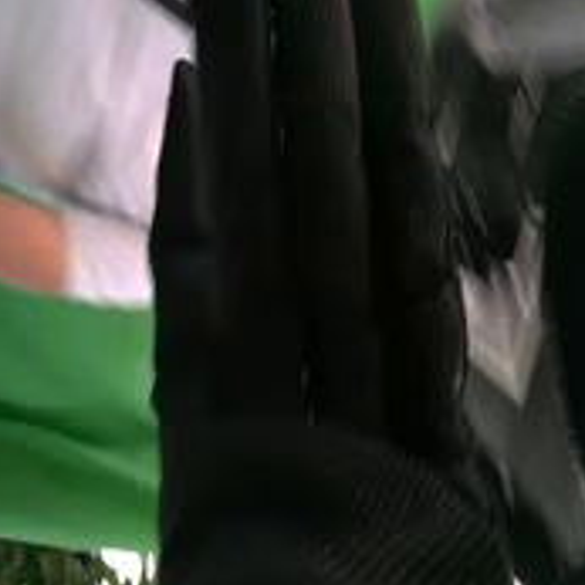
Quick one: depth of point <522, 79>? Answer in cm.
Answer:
Roughly 265.9 centimetres.
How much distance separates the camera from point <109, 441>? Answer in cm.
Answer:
I'd estimate 139.7 centimetres.
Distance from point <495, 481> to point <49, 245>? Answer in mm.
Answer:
Straight line: 1988 millimetres.
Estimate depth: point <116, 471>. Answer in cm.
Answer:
Somewhere near 140.7 centimetres.
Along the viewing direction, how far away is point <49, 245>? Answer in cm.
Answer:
About 72.8 centimetres.
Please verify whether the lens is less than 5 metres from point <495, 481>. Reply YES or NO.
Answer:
YES
